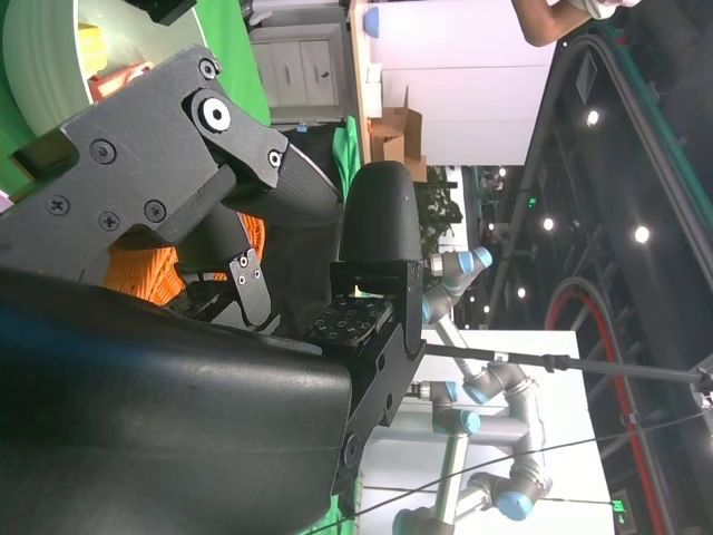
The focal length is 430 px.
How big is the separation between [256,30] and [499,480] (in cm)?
240.2

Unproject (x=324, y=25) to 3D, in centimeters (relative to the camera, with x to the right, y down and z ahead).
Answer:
(-19.6, -125.3, 223.3)

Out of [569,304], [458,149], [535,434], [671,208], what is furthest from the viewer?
[569,304]

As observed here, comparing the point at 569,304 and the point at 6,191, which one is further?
the point at 569,304

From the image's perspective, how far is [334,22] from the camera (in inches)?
87.33

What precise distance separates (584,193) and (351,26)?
4252 mm

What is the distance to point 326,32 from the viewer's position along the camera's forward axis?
2199 millimetres

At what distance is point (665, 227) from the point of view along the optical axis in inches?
143.32

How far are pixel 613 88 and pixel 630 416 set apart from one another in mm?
3284

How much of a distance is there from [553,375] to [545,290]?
4.35 metres

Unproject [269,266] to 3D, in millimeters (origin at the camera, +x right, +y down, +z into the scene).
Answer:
(-255, 1, 1187)

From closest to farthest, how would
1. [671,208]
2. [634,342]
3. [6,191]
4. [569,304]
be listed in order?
1. [6,191]
2. [671,208]
3. [634,342]
4. [569,304]

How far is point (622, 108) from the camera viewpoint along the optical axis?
14.101ft

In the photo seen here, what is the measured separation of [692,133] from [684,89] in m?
0.41

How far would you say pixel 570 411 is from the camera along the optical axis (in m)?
1.99

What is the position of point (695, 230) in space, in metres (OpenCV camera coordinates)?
(2.403, -0.262, 3.090)

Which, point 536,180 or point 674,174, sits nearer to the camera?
point 674,174

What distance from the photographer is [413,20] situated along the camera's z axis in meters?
2.34

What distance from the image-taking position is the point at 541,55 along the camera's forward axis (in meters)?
2.48

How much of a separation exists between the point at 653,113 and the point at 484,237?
2.75 m

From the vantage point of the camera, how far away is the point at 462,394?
1.84m

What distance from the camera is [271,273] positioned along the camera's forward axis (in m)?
1.18

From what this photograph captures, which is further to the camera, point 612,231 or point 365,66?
point 612,231
